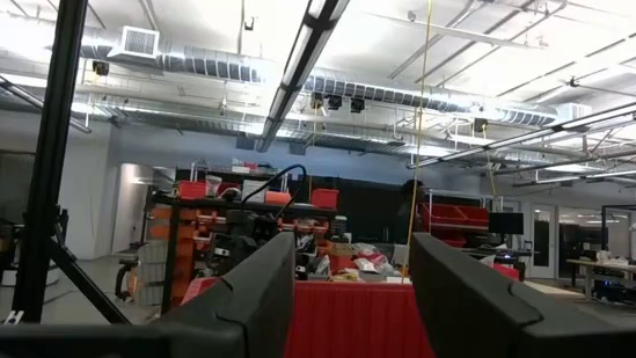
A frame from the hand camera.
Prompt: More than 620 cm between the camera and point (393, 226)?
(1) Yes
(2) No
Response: 2

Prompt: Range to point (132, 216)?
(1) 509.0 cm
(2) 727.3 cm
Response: 1

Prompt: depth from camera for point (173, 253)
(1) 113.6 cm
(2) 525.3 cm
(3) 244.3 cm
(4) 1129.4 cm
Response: 3

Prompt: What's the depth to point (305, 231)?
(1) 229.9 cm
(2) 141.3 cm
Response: 1

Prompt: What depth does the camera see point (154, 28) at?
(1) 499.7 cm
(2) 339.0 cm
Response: 2

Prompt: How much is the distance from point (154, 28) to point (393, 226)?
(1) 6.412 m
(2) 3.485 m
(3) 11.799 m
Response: 2

